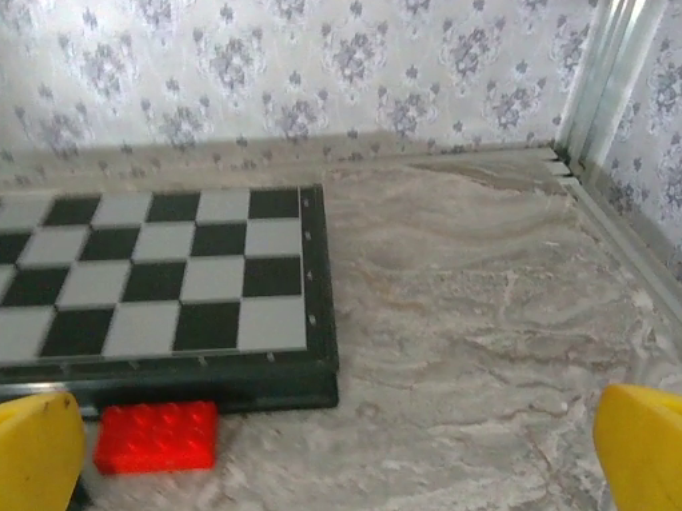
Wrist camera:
> A crop window starts centred on the image; to bring it closer to the red block @ (156, 435), should it slide right or left?
Left
> Would the checkerboard @ (119, 284) appear on the left or right if this photo were shown mirrored?
Right
> With columns numbered from the right edge, is the column shift that would bring the red block @ (156, 435) to the centre negative or positive?
Negative
